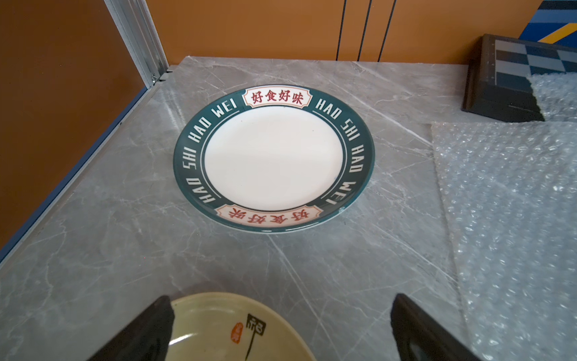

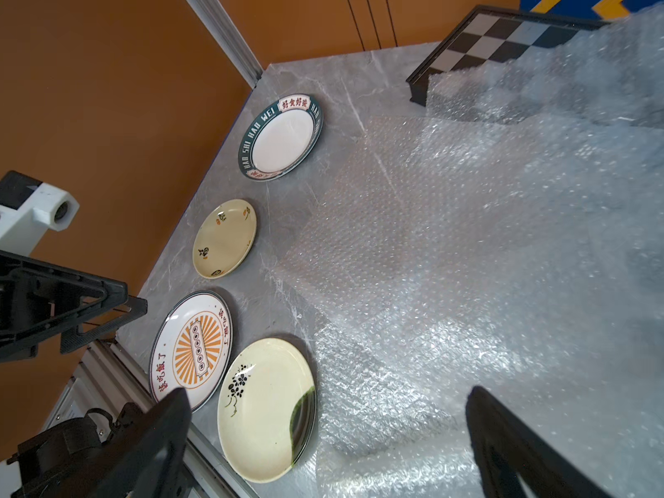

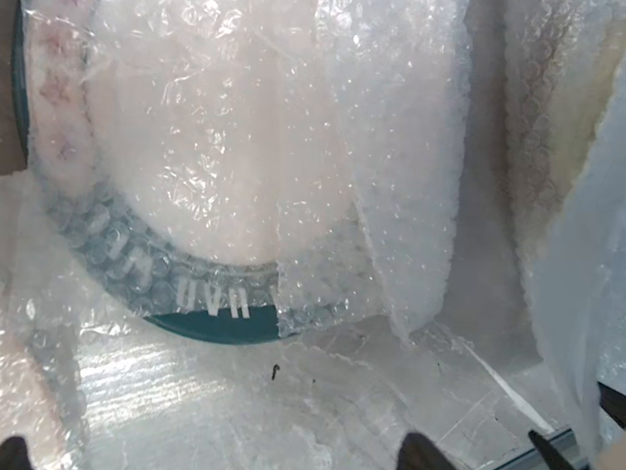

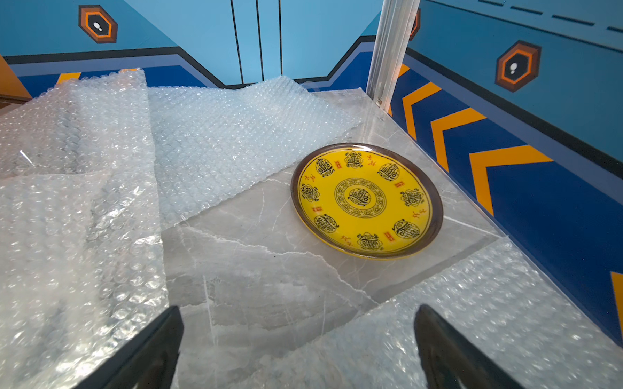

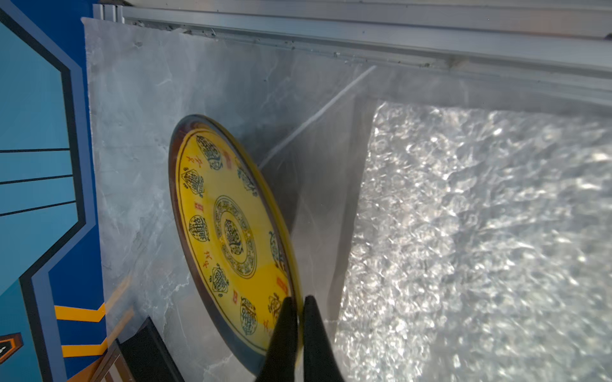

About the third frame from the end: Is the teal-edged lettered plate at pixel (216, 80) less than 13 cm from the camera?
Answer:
No
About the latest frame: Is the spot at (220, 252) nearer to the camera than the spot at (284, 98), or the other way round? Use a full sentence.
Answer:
Looking at the spot at (284, 98) and the spot at (220, 252), what sits nearer the lens is the spot at (284, 98).
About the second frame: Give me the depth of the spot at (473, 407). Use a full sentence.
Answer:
Judging by eye, the spot at (473, 407) is 9.2 cm from the camera.
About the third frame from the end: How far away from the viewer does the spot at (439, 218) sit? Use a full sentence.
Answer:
From the lens, the spot at (439, 218) is about 25.0 cm away.
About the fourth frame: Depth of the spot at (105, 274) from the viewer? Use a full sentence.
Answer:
The distance from the camera to the spot at (105, 274) is 15.6 cm.
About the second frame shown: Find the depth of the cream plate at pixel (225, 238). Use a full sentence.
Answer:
The camera depth at the cream plate at pixel (225, 238) is 53.4 cm.
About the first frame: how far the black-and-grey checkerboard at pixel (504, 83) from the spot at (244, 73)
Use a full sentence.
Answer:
The black-and-grey checkerboard at pixel (504, 83) and the spot at (244, 73) sit about 34.4 cm from each other.
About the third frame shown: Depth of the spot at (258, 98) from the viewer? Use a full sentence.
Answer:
The photo places the spot at (258, 98) at a depth of 19.9 cm.
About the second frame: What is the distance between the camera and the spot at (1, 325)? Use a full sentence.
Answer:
The camera is separated from the spot at (1, 325) by 17.3 cm.
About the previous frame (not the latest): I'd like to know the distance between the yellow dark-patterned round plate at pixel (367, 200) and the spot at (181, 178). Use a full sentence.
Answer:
The actual distance between the yellow dark-patterned round plate at pixel (367, 200) and the spot at (181, 178) is close to 19.7 cm.
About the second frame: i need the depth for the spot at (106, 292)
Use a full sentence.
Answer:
Measured from the camera, the spot at (106, 292) is 20.9 cm away.
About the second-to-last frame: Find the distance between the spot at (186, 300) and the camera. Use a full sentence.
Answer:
The spot at (186, 300) is at a depth of 18.4 cm.
